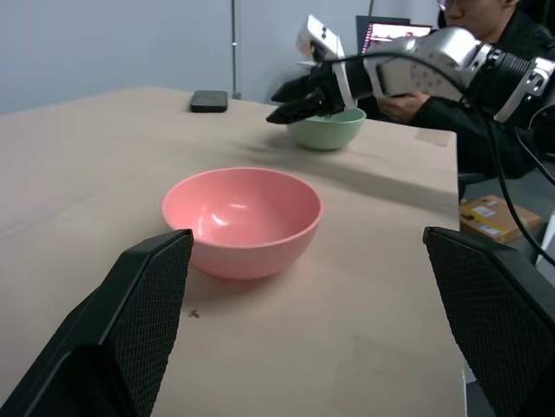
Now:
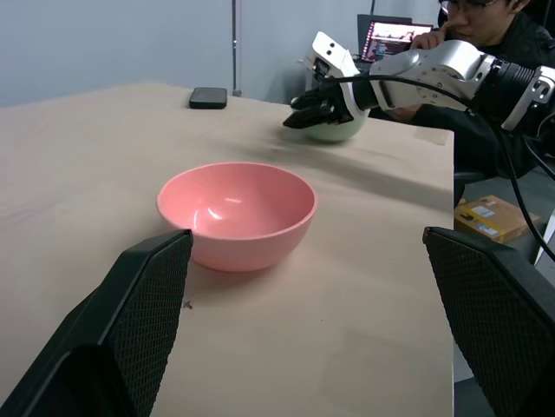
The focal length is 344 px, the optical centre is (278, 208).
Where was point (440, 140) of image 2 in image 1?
[442, 141]
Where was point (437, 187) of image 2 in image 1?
[441, 190]
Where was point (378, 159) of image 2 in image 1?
[380, 162]
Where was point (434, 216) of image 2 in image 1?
[439, 220]
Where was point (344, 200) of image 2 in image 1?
[348, 204]
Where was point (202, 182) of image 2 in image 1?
[206, 189]
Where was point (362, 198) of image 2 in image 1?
[365, 202]
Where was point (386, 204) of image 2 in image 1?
[390, 208]
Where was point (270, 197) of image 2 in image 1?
[275, 203]
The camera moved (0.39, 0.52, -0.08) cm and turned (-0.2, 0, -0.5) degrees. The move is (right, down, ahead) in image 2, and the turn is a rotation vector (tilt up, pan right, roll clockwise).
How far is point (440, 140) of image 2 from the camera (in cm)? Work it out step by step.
Match in image 1: (442, 141)
Lens distortion: small
Without the rotation = (442, 141) rotated by (0.2, 0, 0.5) degrees = (443, 141)
Disparity in x = 443 - 440 = 3 px, too small to triangulate
Estimated depth ~ 61.5 cm
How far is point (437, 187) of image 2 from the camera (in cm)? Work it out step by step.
Match in image 1: (441, 190)
Lens distortion: small
Without the rotation = (441, 190) rotated by (0.2, 0, 0.5) degrees = (441, 190)
Disparity in x = 441 - 437 = 4 px, too small to triangulate
Estimated depth ~ 44.8 cm
